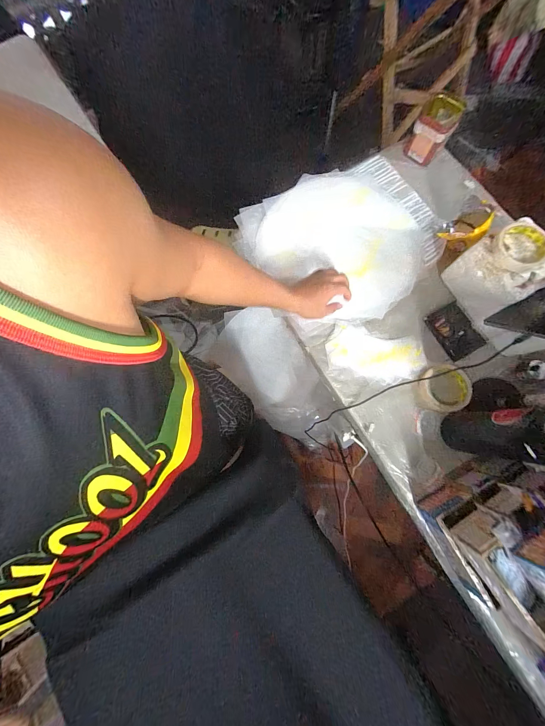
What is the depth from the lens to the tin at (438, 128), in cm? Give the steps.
Edge pixels: (454, 95), (414, 162)
True span across the line of sight: about 18.7 cm
Span in the image = sqrt((454 - 414)^2 + (162 - 95)^2) = 78 px
Focal length: about 270 px
Depth = focal length * true span / span in the image = 270 * 18.7 / 78 = 64.7 cm
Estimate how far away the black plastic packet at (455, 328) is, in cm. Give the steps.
Edge pixels: (438, 308), (470, 354)
True span across the line of sight: about 12.2 cm
Span in the image = sqrt((470 - 438)^2 + (354 - 308)^2) = 56 px
Depth = focal length * true span / span in the image = 270 * 12.2 / 56 = 58.8 cm
